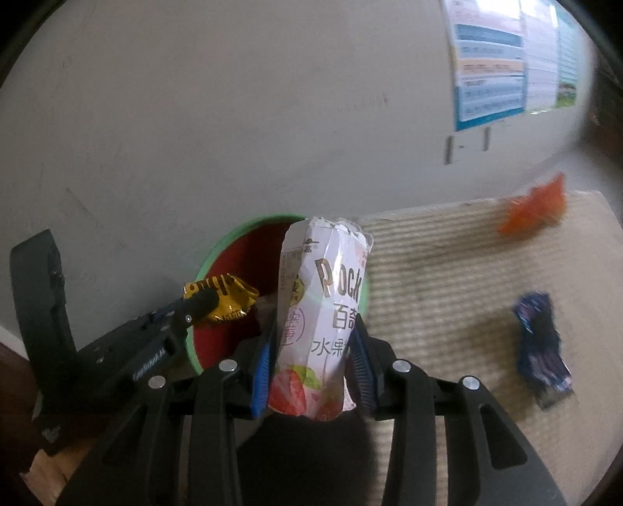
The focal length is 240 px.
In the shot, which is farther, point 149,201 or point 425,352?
point 149,201

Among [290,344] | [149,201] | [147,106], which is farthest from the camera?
[149,201]

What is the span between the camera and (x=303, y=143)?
38.0 centimetres

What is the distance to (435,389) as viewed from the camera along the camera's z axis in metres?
0.07

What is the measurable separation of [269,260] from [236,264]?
53mm

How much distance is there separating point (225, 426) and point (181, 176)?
399mm

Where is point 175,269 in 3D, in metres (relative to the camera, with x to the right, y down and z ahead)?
(-0.311, 0.015, 0.480)

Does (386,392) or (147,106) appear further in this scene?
(147,106)

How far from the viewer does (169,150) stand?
29.9 cm

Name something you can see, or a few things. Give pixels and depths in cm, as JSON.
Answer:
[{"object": "crumpled white strawberry snack packet", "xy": [323, 311], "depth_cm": 9.3}, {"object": "striped woven tabletop", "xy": [448, 253], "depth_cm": 24.5}]

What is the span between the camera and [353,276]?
0.10 m

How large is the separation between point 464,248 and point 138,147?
0.48 meters

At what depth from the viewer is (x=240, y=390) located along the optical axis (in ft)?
0.22

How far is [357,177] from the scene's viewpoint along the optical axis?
1.558ft

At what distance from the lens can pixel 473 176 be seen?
591 millimetres

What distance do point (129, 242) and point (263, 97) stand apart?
0.37 m

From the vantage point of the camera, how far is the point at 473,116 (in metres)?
0.42

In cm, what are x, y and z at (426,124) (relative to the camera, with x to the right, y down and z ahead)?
(24.9, -30.3, 41.6)
